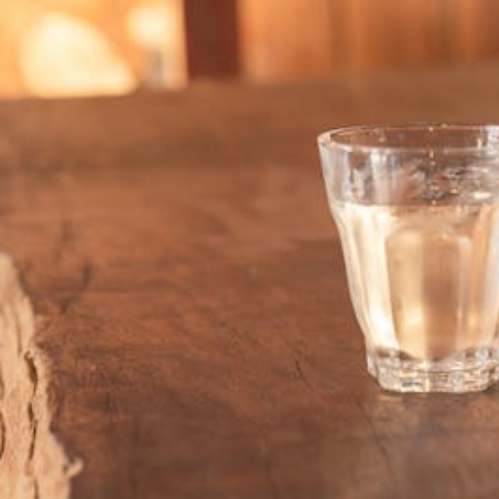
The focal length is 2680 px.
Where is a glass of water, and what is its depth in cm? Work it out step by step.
Pixel: (438, 244)
Edges: (436, 124), (441, 391)
Span in the image = sqrt((441 - 436)**2 + (391 - 124)**2) = 267 px
True span ~ 9.4 cm
Depth = focal length * true span / span in the image = 2680 * 9.4 / 267 = 94.4 cm
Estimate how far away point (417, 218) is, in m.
0.939
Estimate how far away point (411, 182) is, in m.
0.952
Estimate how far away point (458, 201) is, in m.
0.946
